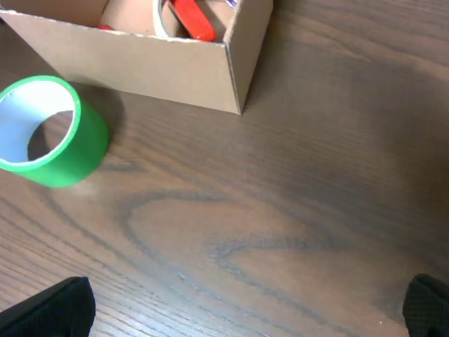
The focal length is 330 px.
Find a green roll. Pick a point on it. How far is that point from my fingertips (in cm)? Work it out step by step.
Where the fingertips would meet: at (246, 301), depth ≈ 9.5 cm
Green roll: at (41, 96), depth ≈ 30.2 cm
Forward = object depth - fingertip depth = 30.2 - 9.5 = 20.7 cm
Right of the fingertips ≈ -19.0 cm
Down from the fingertips ≈ -11.3 cm
Distance = √(forward² + right² + down²) = √(20.7² + (-19.0)² + (-11.3)²) = 30.3 cm
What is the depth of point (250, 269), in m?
0.271
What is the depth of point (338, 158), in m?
0.294
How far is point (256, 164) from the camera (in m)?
0.298
